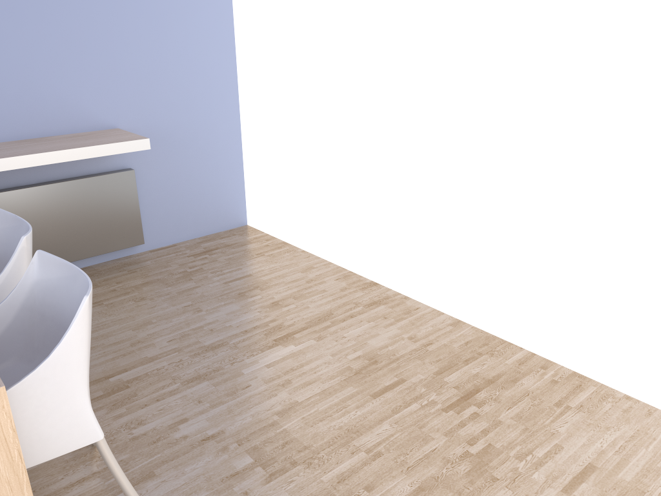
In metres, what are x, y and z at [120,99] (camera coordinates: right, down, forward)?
(-1.29, -0.91, 3.51)

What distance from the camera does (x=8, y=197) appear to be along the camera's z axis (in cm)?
319

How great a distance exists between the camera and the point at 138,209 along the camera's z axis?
12.1 feet

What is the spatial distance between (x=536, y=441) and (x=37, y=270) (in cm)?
181

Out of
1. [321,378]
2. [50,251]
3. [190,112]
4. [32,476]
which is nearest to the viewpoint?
[32,476]

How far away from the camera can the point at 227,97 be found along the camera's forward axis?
3986 millimetres

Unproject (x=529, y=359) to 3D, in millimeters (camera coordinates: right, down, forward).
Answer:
(907, 507, 2608)

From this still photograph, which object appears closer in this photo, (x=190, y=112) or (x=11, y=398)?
(x=11, y=398)

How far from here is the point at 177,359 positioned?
2.64m

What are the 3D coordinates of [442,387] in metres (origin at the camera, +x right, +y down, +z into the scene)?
(0.47, 0.59, 2.42)

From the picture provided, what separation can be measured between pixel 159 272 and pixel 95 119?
39.3 inches

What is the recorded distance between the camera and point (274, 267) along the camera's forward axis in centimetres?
362

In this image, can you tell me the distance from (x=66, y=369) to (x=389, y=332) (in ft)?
5.53

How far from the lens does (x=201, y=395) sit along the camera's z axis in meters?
2.38

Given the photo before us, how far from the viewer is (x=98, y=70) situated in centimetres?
339

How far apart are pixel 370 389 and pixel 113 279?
1.87 meters

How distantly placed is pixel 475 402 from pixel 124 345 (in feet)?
5.39

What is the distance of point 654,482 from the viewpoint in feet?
6.25

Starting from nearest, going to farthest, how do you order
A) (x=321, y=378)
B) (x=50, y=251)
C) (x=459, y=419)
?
(x=459, y=419), (x=321, y=378), (x=50, y=251)

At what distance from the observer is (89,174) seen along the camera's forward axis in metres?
3.52

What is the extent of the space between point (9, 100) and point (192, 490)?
2410 mm

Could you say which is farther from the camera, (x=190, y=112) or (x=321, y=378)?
(x=190, y=112)

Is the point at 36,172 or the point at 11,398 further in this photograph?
the point at 36,172
